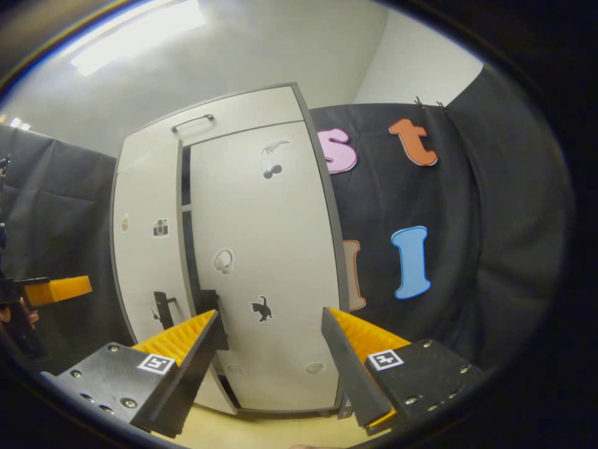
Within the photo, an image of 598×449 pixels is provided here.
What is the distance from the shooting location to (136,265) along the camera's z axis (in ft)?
0.931

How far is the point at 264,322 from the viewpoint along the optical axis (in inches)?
12.54

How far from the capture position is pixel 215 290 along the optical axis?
13.04 inches

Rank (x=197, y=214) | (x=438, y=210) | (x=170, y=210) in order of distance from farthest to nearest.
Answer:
(x=438, y=210)
(x=197, y=214)
(x=170, y=210)

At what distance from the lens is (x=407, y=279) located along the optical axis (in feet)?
2.031

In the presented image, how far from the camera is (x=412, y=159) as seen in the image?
676 millimetres

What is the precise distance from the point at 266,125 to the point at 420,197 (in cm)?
60.4

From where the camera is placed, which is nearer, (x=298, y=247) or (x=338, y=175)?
(x=298, y=247)

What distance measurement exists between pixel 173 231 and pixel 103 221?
0.617m

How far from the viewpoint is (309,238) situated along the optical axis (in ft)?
1.082

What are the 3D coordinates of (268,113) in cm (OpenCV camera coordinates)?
(-5.9, -28.6, 38.5)

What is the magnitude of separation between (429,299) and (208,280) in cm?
73.6

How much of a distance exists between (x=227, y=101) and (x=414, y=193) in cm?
69.8

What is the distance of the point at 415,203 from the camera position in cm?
65.3

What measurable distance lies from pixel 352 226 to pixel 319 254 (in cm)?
41.2

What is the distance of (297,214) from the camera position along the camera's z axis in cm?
33.8

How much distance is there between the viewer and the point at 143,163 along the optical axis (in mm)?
311

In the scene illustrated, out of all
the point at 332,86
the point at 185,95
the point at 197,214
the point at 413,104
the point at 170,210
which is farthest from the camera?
the point at 332,86

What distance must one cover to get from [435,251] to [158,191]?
83.4cm

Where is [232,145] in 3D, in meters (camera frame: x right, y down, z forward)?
(-0.133, -0.189, 0.373)

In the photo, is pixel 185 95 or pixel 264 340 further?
pixel 185 95

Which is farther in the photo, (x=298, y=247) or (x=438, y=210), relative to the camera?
(x=438, y=210)

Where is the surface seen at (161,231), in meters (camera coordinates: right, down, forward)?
(-0.229, 0.011, 0.278)
